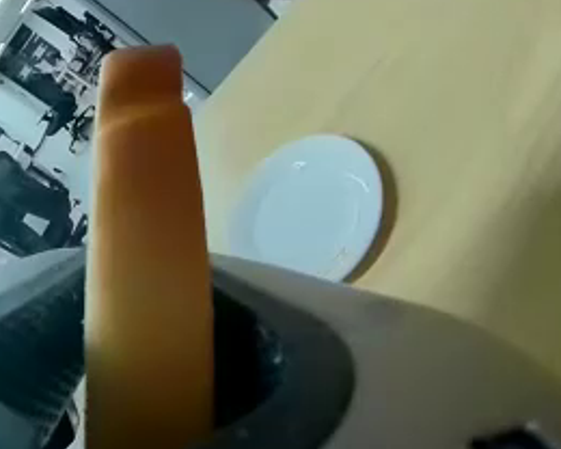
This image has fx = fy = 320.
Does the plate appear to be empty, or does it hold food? It appears to be empty.
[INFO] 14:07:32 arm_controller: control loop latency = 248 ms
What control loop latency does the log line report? The log line reports a control loop latency of 248 ms.
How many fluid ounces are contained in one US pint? 16 US fluid ounces.
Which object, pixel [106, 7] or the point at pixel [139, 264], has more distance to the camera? Probably pixel [106, 7].
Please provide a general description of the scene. A round white plate rests on a pale yellowish tabletop, viewed at a tilted angle. A long orange-brown piece and a rounded grey and dark part occupy the foreground. Dark chairs and other furnishings are visible on a light floor in the background at the upper left.
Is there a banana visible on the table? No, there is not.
